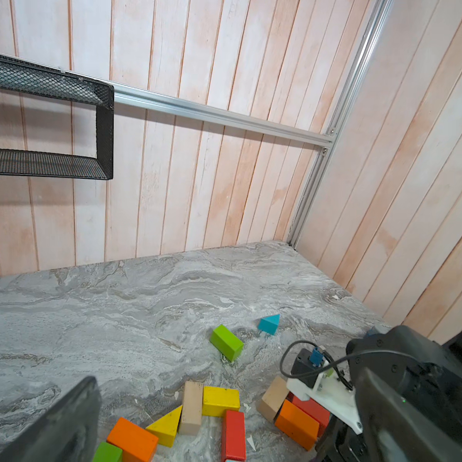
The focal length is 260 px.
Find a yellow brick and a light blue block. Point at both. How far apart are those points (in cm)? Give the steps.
Yellow brick: pixel (220, 398), depth ≈ 39.3 cm
Light blue block: pixel (269, 323), depth ≈ 55.8 cm
Difference across the image ≈ 11.5 cm
Depth difference = 55.8 − 39.3 = 16.5 cm
Total distance = √(difference across the image² + depth difference²) = √(11.5² + 16.5²) = 20.1 cm
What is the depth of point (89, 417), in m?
0.085
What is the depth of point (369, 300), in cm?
83.6
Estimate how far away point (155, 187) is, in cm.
63.8
